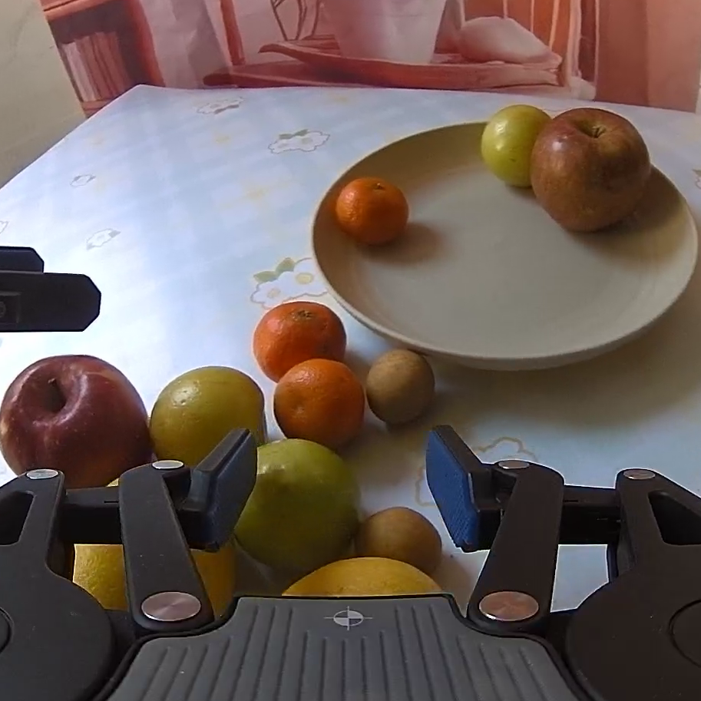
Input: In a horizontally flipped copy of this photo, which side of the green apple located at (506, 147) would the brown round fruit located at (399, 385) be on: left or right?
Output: Right
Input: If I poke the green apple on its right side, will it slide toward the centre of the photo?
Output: Yes
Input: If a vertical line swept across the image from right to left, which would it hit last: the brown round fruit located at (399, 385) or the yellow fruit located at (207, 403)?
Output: The yellow fruit
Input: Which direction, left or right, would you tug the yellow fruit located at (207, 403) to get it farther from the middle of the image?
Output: Left
